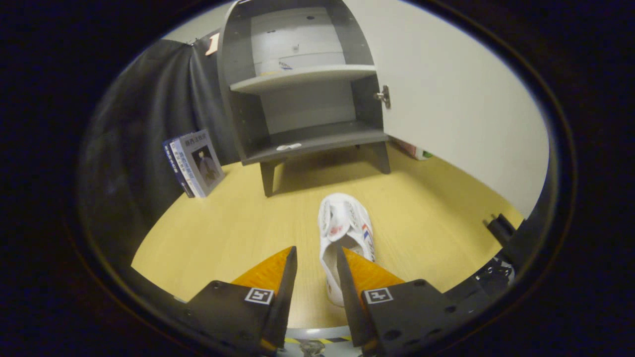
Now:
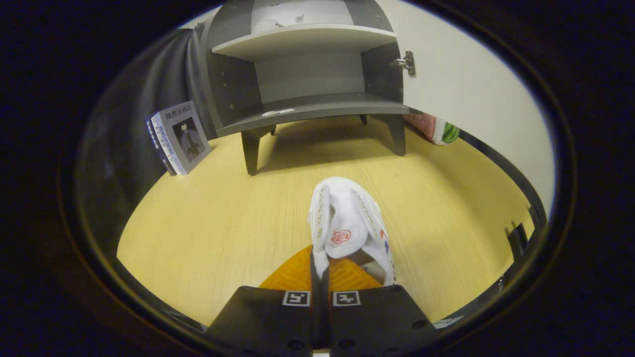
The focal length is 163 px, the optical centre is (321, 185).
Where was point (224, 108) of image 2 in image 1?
[245, 143]
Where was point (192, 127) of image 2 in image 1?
[208, 155]
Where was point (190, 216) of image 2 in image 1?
[219, 229]
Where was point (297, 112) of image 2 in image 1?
[305, 147]
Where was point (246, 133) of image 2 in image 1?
[264, 163]
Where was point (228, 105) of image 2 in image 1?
[247, 140]
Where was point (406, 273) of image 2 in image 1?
[392, 257]
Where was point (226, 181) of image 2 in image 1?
[247, 201]
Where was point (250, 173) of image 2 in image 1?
[266, 195]
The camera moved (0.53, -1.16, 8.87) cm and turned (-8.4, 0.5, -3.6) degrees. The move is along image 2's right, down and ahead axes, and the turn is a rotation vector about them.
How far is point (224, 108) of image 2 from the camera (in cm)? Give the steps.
Match in image 1: (245, 143)
Lens distortion: too large to triangulate
Estimated depth: about 21.6 cm
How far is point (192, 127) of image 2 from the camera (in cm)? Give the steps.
Match in image 1: (208, 155)
Lens distortion: too large to triangulate
Estimated depth: about 37.3 cm
